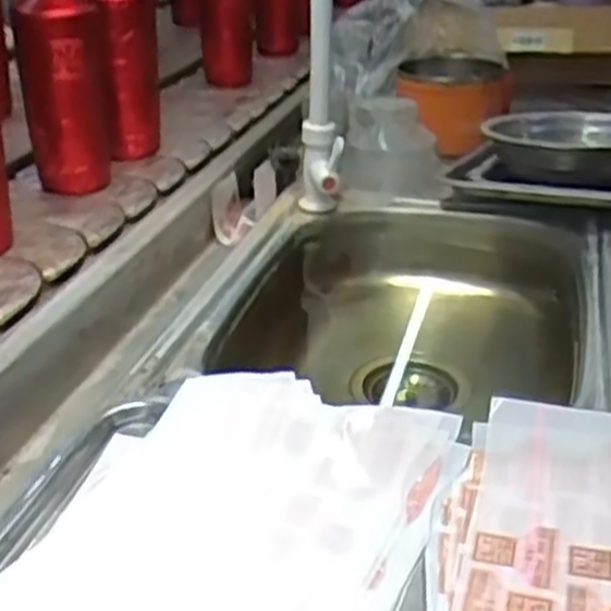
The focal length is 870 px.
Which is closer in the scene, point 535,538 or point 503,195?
point 535,538

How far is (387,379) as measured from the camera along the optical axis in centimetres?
73.7

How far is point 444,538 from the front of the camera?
1.546 feet

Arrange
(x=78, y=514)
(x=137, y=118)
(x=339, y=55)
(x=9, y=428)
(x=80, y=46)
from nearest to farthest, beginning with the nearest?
(x=78, y=514), (x=9, y=428), (x=80, y=46), (x=137, y=118), (x=339, y=55)

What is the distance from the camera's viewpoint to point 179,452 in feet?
1.784

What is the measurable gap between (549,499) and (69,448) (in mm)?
288

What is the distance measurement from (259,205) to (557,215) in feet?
1.010

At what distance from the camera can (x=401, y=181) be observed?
982 millimetres

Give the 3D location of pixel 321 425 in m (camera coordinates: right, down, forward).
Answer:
(0.010, 0.075, 0.537)

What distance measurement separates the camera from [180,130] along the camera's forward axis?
3.936ft

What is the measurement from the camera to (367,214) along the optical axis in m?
0.933

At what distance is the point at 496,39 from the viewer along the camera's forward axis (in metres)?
1.286

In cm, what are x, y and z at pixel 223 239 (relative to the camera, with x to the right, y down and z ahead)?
(-8.8, -7.1, 94.3)

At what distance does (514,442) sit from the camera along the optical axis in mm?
515

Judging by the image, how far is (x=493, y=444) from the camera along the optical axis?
0.518 metres

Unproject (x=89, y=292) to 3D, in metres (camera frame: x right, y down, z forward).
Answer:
(-0.167, -0.010, 0.681)

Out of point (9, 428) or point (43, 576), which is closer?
point (43, 576)

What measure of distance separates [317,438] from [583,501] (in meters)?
0.160

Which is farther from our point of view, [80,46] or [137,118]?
[137,118]

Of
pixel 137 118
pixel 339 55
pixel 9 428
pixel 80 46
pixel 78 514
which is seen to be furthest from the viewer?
pixel 339 55

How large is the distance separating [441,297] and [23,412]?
0.390m

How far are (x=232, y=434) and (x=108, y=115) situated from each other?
0.543 meters

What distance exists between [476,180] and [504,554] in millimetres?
523
